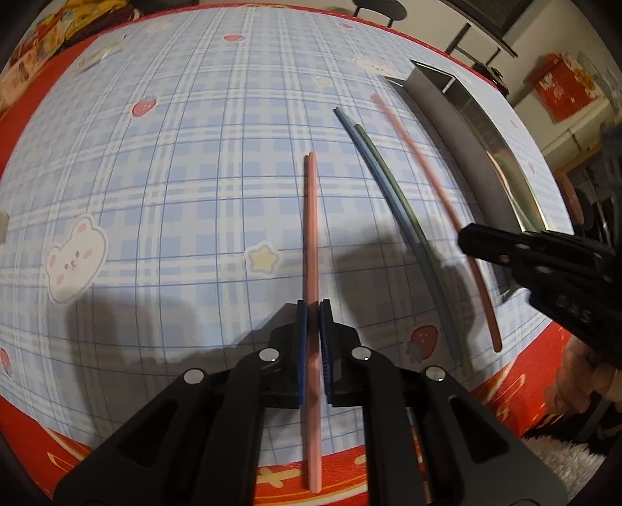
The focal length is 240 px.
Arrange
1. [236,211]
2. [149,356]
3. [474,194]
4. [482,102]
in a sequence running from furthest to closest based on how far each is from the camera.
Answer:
[482,102] → [474,194] → [236,211] → [149,356]

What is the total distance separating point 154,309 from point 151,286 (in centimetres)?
1.3

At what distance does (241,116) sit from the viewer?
161mm

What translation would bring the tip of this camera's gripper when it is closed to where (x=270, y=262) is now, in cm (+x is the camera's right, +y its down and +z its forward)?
(-2.3, -2.8, 0.4)

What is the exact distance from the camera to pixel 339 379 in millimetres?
72

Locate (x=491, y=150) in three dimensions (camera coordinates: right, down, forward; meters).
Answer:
(0.233, -0.128, 0.223)

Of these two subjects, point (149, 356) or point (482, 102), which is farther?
point (482, 102)

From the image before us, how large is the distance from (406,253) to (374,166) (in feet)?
0.236

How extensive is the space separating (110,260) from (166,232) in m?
0.043

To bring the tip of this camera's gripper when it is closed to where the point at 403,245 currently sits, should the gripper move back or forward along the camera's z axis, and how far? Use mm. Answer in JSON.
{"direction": "forward", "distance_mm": 30}

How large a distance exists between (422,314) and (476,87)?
1.853 feet

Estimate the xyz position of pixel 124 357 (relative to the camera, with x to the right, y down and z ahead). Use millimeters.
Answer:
(-106, 62, 95)

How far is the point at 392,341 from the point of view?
0.137m

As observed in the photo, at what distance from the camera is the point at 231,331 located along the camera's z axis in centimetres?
11.7

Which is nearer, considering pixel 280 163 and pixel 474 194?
pixel 280 163

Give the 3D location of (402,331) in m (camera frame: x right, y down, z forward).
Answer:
(0.059, 0.053, 0.141)

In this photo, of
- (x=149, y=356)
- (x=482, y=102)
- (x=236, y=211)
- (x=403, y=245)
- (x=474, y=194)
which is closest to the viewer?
(x=149, y=356)

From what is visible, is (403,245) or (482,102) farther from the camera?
(482,102)

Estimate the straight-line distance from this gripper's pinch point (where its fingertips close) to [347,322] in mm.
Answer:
23

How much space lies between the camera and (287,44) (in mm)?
215

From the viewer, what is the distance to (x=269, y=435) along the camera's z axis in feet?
0.338

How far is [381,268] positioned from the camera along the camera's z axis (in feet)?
0.493

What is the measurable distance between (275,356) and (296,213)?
9.1 cm

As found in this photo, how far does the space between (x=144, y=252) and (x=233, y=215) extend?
60 mm

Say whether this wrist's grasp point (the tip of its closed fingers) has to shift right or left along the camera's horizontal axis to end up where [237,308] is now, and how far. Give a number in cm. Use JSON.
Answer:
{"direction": "left", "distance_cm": 3.9}

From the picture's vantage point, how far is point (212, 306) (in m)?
0.119

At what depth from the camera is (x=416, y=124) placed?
0.701 feet
